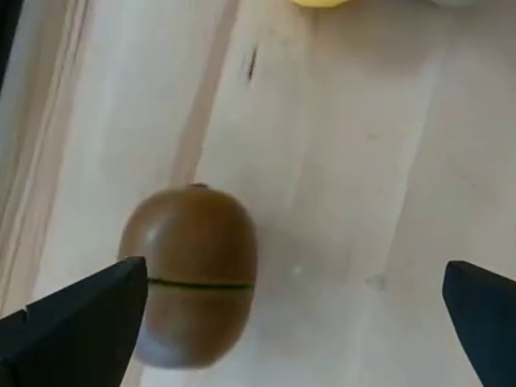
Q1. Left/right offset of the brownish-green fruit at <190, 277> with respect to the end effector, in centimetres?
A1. left: 3.3 centimetres

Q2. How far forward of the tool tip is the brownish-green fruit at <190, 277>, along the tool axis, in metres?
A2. roughly 0.022 metres

